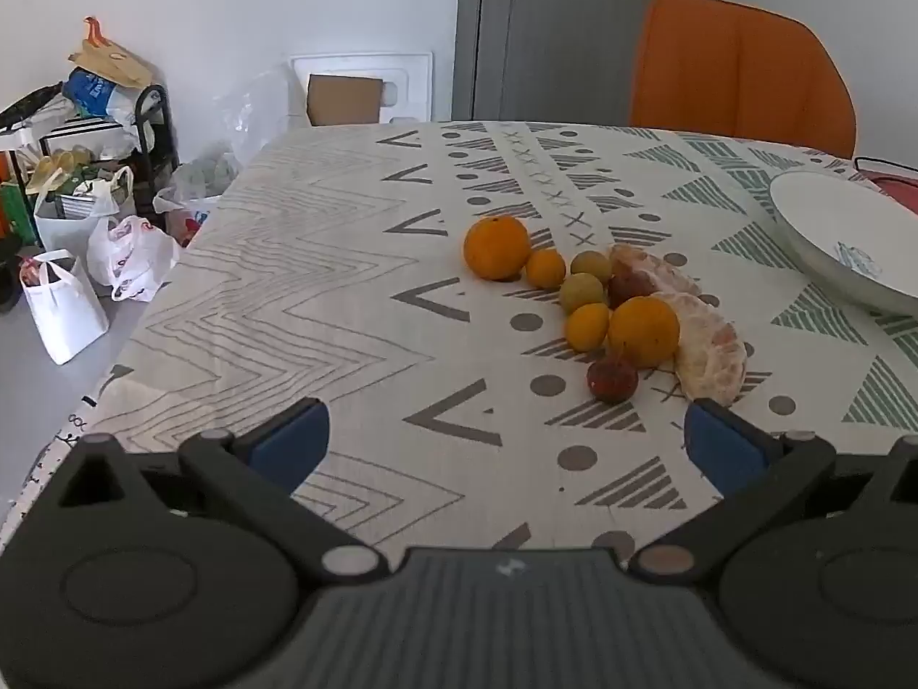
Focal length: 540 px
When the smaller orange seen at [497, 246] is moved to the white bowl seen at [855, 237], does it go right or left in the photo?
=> Right
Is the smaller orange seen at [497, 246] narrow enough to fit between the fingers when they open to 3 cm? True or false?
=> False
